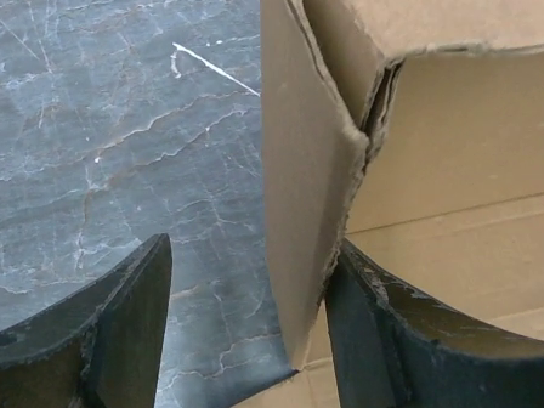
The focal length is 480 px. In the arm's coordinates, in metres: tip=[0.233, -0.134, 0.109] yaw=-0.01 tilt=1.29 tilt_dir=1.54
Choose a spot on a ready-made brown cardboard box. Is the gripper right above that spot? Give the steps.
Ready-made brown cardboard box: at (468, 15)
Where the gripper would land: (226, 298)
Error right in the image: about 0.033 m
Error up in the image: about 0.016 m
Image right, in the arm's axes = (cos(yaw), sin(yaw)) = (cos(-0.01), sin(-0.01)) = (1.000, -0.010)
Image up, in the arm's axes = (-sin(yaw), cos(yaw)) = (0.010, 1.000)
Move = error right * image right + error up * image up = 0.033 * (1.000, -0.010) + 0.016 * (0.010, 1.000) = (0.033, 0.016) m
Target = tip + move = (0.233, -0.134) + (0.033, 0.016) = (0.266, -0.118) m
Distance to move = sqrt(0.033^2 + 0.016^2) = 0.037 m
Lined up (within 0.02 m)? 0.037 >= 0.02, so no
